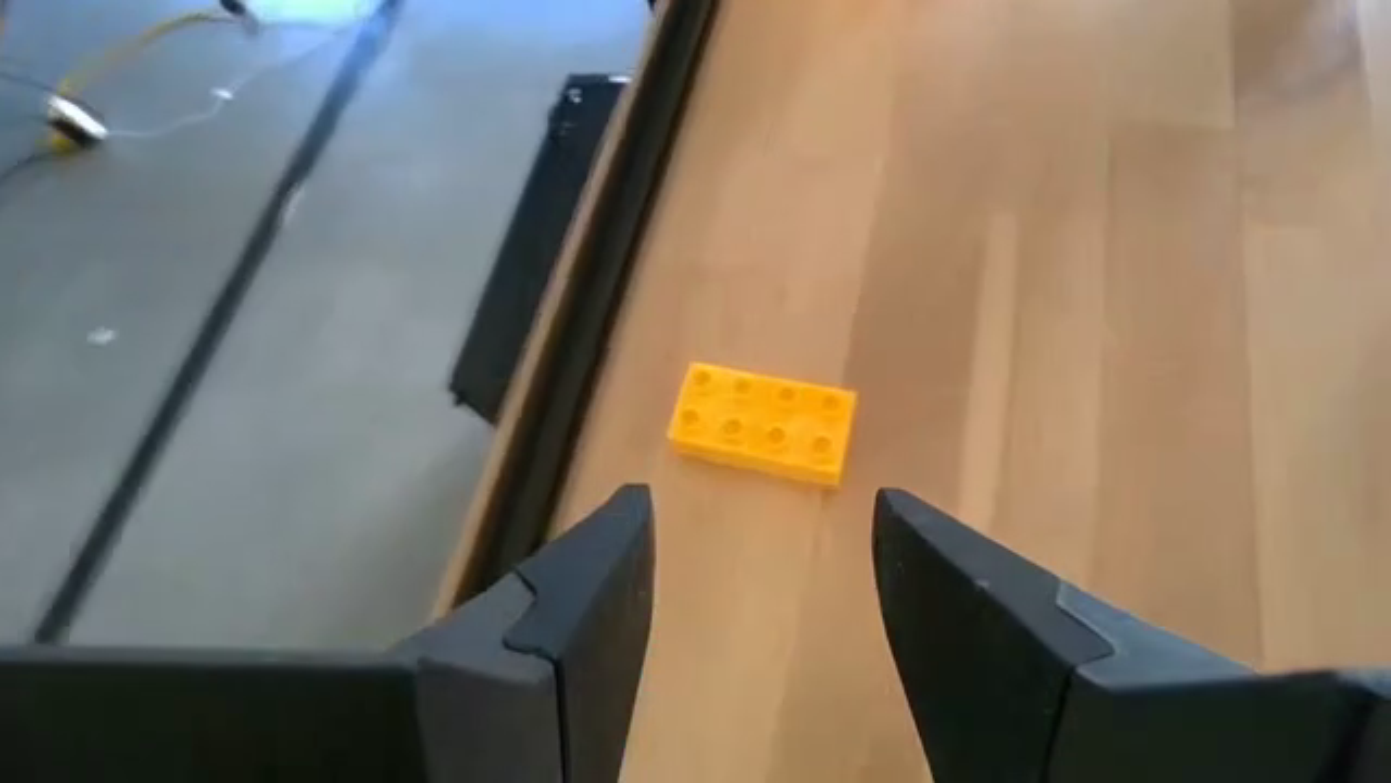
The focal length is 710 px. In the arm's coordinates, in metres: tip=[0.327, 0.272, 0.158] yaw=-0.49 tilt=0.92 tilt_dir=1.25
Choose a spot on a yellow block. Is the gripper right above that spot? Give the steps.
Yellow block: pixel (761, 420)
Going straight down, the gripper lands at: (830, 686)
Error right in the picture ~ -0.014 m
Error up in the picture ~ 0.089 m
Picture right, in the arm's axes = (cos(yaw), sin(yaw)) = (cos(-0.49), sin(-0.49)) = (0.882, -0.471)
Picture up, in the arm's axes = (-sin(yaw), cos(yaw)) = (0.471, 0.882)
Move = error right * picture right + error up * picture up = -0.014 * (0.882, -0.471) + 0.089 * (0.471, 0.882) = (0.030, 0.085) m
Goal = tip + move = (0.327, 0.272) + (0.030, 0.085) = (0.357, 0.357) m
Length of the move = sqrt(0.030**2 + 0.085**2) = 0.090 m
Lined up (within 0.02 m)? 0.090 >= 0.02, so no
